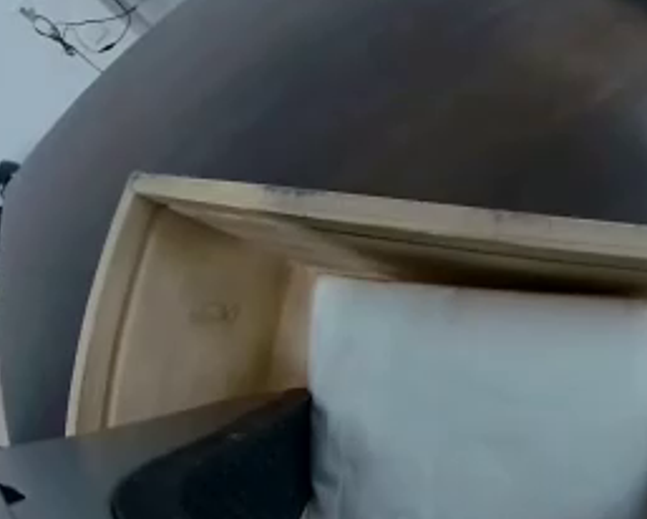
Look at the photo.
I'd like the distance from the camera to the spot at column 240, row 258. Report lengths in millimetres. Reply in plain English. The camera is 150 mm from the spot at column 240, row 258.
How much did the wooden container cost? The photo doesn't show a price, so I can't tell what it cost.
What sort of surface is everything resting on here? It appears to be a smooth, dark grey-brown surface with a curved-looking edge.
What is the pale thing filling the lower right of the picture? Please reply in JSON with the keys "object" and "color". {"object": "soft-looking rectangular item", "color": "white"}
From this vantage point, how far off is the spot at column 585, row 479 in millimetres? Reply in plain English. Somewhere near 54 mm.
